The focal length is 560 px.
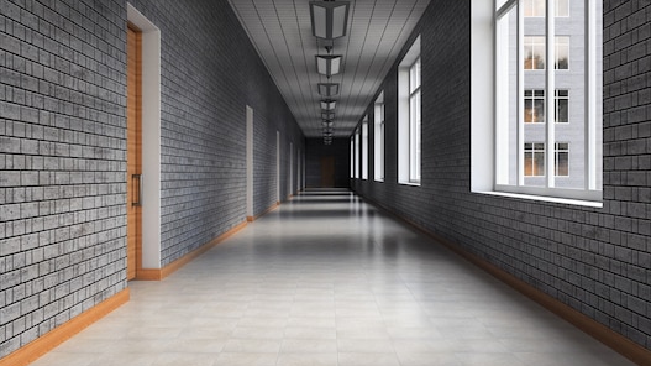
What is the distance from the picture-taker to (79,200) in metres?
3.87

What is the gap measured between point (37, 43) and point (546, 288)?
3997 mm

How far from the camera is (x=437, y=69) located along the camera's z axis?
8749 mm

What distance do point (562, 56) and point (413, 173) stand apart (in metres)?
7.13

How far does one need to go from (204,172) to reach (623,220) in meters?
5.42

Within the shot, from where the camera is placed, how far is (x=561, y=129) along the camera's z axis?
5.26m

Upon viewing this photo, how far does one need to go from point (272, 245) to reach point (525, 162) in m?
3.74

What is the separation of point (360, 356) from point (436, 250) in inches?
179

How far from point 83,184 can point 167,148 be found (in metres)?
1.98

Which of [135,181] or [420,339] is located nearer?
[420,339]

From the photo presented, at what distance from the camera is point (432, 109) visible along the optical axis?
30.3 feet

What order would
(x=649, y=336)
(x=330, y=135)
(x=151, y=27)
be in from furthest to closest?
(x=330, y=135)
(x=151, y=27)
(x=649, y=336)

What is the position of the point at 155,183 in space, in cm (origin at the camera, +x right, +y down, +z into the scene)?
(-170, 1, 564)

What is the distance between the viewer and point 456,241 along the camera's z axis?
748cm

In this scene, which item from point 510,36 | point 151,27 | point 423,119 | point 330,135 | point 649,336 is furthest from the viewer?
point 330,135

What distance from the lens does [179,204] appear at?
20.8 feet

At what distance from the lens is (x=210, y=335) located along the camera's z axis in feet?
12.1

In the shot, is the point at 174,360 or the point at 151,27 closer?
the point at 174,360

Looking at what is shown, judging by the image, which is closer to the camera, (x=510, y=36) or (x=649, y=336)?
(x=649, y=336)

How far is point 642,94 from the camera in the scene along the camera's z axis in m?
3.14

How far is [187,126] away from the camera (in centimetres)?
664

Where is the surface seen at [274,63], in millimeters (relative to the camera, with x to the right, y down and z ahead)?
(-1194, -2811, 13275)

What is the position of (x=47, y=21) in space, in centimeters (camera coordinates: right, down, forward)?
(-168, -98, 341)
